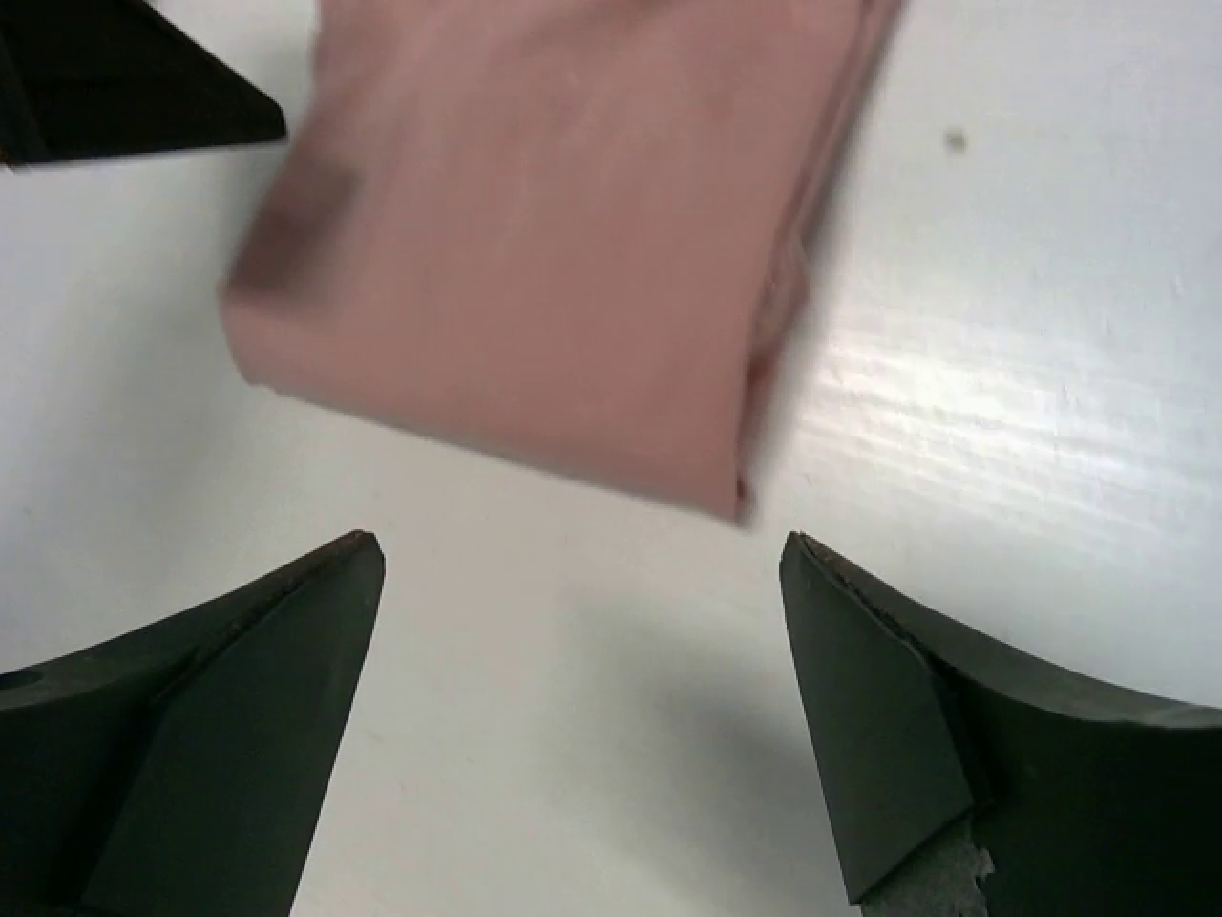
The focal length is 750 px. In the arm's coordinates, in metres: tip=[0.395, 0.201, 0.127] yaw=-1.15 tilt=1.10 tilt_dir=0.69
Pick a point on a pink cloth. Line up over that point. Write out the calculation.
Pink cloth: at (524, 249)
Spot straight below the gripper: (747, 564)
Offset right in the image: about -0.080 m
Offset up in the image: about 0.120 m
Image right, in the arm's axes = (cos(yaw), sin(yaw)) = (cos(-1.15), sin(-1.15)) = (0.408, -0.913)
Image up, in the arm's axes = (-sin(yaw), cos(yaw)) = (0.913, 0.408)
Move = offset right * image right + offset up * image up = -0.080 * (0.408, -0.913) + 0.120 * (0.913, 0.408) = (0.077, 0.122) m
Target = tip + move = (0.395, 0.201) + (0.077, 0.122) = (0.472, 0.323) m
Distance to move = sqrt(0.077^2 + 0.122^2) = 0.144 m
Lined up already (within 0.02 m)? 0.144 >= 0.02, so no
